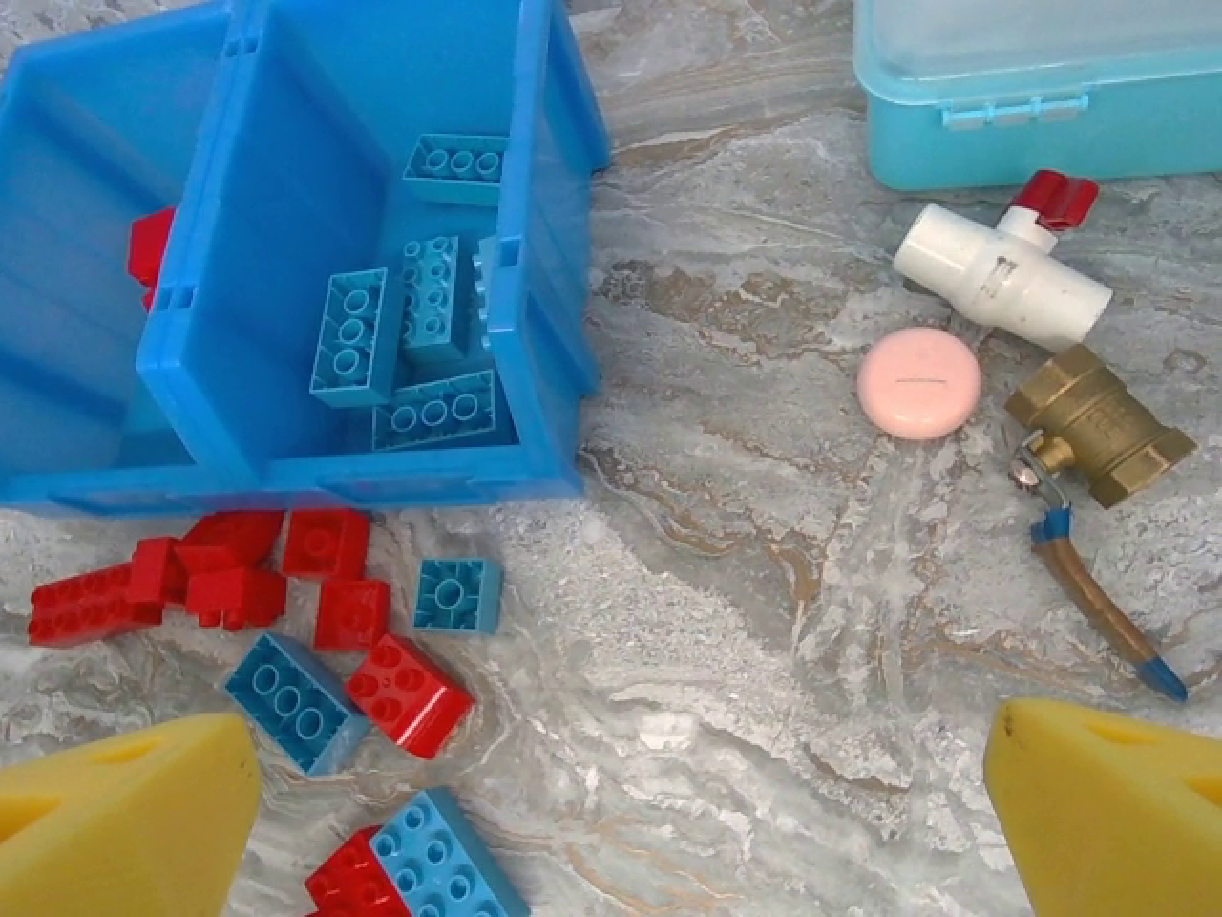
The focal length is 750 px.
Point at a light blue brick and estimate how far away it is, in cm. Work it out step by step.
Position in the image: (461, 591)
Edge pixels: (419, 592), (499, 598)
Apparent size = sqrt((499 - 419)**2 + (598 - 592)**2) = 80 px
True size ~ 3.7 cm
Distance from the camera = focal length * true size / apparent size = 750 * 3.7 / 80 = 34.7 cm
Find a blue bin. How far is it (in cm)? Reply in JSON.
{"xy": [291, 109], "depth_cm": 36.4}
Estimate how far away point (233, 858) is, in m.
0.090
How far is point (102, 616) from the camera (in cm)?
37.4
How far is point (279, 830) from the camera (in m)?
0.334
